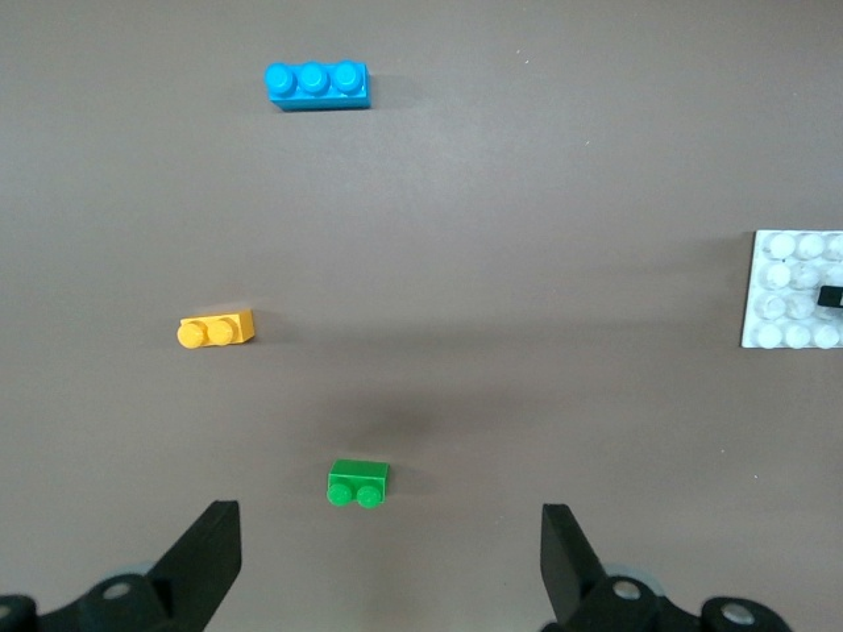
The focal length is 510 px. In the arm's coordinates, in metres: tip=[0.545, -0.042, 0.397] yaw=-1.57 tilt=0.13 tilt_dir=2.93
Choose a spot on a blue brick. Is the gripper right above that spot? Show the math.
Blue brick: pixel (308, 86)
Going straight down, the gripper lands at: (426, 299)
Offset right in the picture ~ -0.106 m
Offset up in the picture ~ 0.213 m
Picture right, in the arm's axes = (cos(yaw), sin(yaw)) = (cos(-1.57), sin(-1.57)) = (0.001, -1.000)
Picture up, in the arm's axes = (-sin(yaw), cos(yaw)) = (1.000, 0.001)
Move = offset right * picture right + offset up * picture up = -0.106 * (0.001, -1.000) + 0.213 * (1.000, 0.001) = (0.213, 0.106) m
Target = tip + move = (0.545, -0.042) + (0.213, 0.106) = (0.758, 0.064) m
Length of the move = sqrt(0.213**2 + 0.106**2) = 0.238 m
Lined up (within 0.02 m)? 0.238 >= 0.02, so no
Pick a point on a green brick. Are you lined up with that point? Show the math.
Green brick: pixel (358, 481)
Going straight down, the gripper lands at: (426, 299)
Offset right in the picture ~ -0.076 m
Offset up in the picture ~ -0.194 m
Picture right, in the arm's axes = (cos(yaw), sin(yaw)) = (cos(-1.57), sin(-1.57)) = (0.001, -1.000)
Picture up, in the arm's axes = (-sin(yaw), cos(yaw)) = (1.000, 0.001)
Move = offset right * picture right + offset up * picture up = -0.076 * (0.001, -1.000) + (-0.194) * (1.000, 0.001) = (-0.194, 0.076) m
Target = tip + move = (0.545, -0.042) + (-0.194, 0.076) = (0.351, 0.034) m
Length of the move = sqrt((-0.194)**2 + 0.076**2) = 0.208 m
Lined up (within 0.02 m)? 0.208 >= 0.02, so no
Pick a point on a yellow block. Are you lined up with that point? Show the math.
Yellow block: pixel (217, 329)
Going straight down, the gripper lands at: (426, 299)
Offset right in the picture ~ -0.211 m
Offset up in the picture ~ -0.019 m
Picture right, in the arm's axes = (cos(yaw), sin(yaw)) = (cos(-1.57), sin(-1.57)) = (0.001, -1.000)
Picture up, in the arm's axes = (-sin(yaw), cos(yaw)) = (1.000, 0.001)
Move = offset right * picture right + offset up * picture up = -0.211 * (0.001, -1.000) + (-0.019) * (1.000, 0.001) = (-0.019, 0.211) m
Target = tip + move = (0.545, -0.042) + (-0.019, 0.211) = (0.526, 0.169) m
Length of the move = sqrt((-0.019)**2 + 0.211**2) = 0.212 m
Lined up (within 0.02 m)? 0.212 >= 0.02, so no
